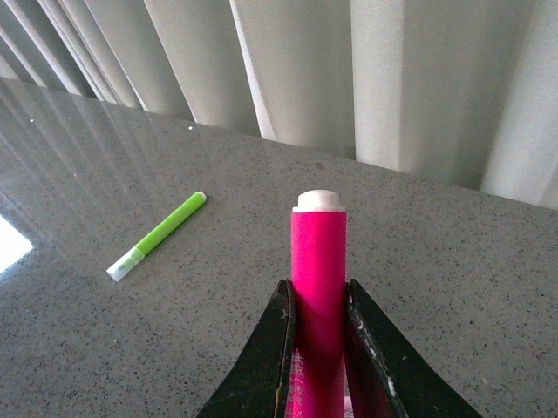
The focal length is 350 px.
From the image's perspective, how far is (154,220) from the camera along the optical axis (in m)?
0.405

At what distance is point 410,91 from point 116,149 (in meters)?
0.440

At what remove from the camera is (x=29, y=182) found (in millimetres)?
530

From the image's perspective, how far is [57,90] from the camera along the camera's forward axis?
0.804 metres

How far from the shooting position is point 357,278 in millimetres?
304

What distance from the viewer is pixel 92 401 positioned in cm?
26.5

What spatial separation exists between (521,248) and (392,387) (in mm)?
299

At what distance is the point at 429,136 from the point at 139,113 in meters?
0.490

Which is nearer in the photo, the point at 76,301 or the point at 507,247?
the point at 507,247

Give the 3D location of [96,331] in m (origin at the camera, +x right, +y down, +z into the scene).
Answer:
(-0.165, 0.107, 0.311)

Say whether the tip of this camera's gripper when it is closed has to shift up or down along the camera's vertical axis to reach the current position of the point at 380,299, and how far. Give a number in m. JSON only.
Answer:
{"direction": "down", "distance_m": 0.048}

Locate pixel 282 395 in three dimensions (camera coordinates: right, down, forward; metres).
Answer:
(0.000, 0.035, 0.065)

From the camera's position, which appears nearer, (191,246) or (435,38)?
(435,38)

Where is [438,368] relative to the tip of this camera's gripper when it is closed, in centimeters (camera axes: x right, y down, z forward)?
(10.2, 8.5, 13.7)

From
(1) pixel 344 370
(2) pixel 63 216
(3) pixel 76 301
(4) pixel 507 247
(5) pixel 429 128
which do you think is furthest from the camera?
(2) pixel 63 216

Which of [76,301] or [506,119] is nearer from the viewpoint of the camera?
[506,119]

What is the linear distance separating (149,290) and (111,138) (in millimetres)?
352

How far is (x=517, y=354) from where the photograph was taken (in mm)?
235

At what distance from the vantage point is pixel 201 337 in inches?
11.26

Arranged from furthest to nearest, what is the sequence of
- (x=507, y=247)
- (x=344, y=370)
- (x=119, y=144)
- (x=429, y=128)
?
(x=119, y=144) → (x=429, y=128) → (x=507, y=247) → (x=344, y=370)

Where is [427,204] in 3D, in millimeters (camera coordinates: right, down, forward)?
(150, -9, 351)

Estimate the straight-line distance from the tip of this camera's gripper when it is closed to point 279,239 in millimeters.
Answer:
248

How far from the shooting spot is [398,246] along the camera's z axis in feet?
1.051

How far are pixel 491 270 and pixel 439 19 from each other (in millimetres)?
215

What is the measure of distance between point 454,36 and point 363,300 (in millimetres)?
315

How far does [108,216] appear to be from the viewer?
42.8 centimetres

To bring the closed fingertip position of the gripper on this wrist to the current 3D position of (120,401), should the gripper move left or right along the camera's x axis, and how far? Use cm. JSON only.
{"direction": "left", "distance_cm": 12.8}
